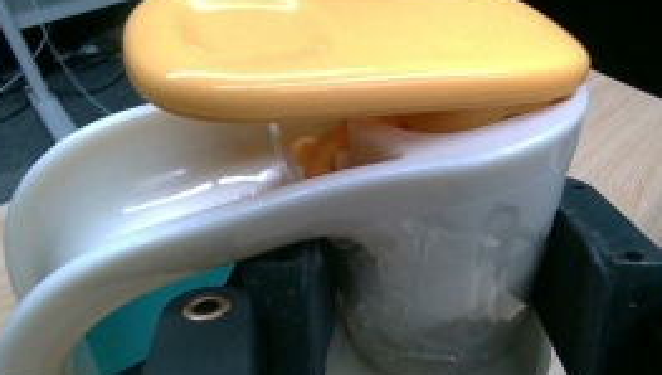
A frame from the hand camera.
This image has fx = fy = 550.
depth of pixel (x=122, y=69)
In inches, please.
79.3 inches.

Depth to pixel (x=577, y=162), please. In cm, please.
44.7 centimeters.

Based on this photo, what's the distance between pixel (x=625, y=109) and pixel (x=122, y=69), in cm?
185.7 centimeters.

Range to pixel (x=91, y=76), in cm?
198.6 centimeters.

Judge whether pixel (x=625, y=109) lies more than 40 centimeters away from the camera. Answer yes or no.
Yes.

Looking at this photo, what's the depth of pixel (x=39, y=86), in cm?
175.9 centimeters.

